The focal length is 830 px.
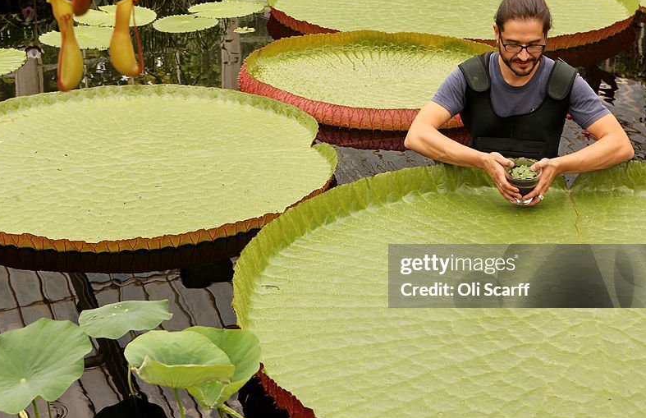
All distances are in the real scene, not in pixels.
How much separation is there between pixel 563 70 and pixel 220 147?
123 centimetres

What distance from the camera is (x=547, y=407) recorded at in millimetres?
1755

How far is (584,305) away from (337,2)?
320cm

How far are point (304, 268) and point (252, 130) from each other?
3.40 ft

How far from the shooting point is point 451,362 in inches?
74.2

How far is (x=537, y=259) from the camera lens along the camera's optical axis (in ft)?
7.35

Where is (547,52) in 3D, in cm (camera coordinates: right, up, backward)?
(116, 81, -429)

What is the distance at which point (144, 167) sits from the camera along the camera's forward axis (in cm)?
286

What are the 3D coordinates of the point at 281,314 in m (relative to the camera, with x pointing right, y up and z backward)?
(-0.10, -0.26, -2.07)

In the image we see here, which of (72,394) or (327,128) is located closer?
(72,394)

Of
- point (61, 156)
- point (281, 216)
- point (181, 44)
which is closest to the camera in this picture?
point (281, 216)

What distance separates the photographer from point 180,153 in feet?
9.67

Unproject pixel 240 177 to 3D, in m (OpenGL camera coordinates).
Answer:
(-0.28, 0.11, -2.80)

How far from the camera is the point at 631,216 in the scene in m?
2.45

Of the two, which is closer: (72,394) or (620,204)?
(72,394)

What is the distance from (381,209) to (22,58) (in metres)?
2.43

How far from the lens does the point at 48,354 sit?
69.9 inches

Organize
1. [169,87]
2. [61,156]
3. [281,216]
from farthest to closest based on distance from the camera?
[169,87]
[61,156]
[281,216]

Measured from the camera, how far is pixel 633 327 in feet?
6.55

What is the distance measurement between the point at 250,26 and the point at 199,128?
1.74 m

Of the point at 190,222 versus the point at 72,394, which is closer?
the point at 72,394

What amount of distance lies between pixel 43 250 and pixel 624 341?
1.71 metres

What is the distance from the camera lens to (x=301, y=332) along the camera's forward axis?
78.5 inches
